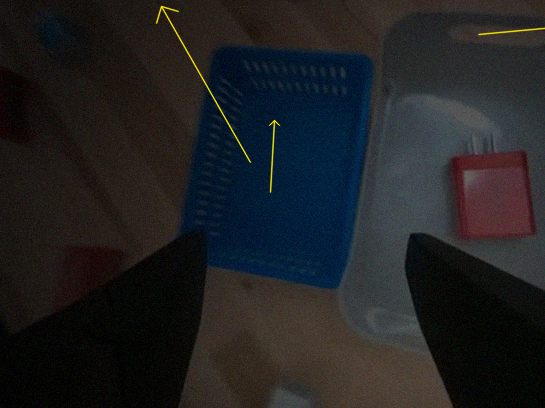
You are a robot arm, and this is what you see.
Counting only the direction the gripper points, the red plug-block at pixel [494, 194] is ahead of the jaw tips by seventeen centimetres.
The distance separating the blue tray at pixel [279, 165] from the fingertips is twenty-five centimetres.
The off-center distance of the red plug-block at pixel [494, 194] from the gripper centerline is fourteen centimetres right.
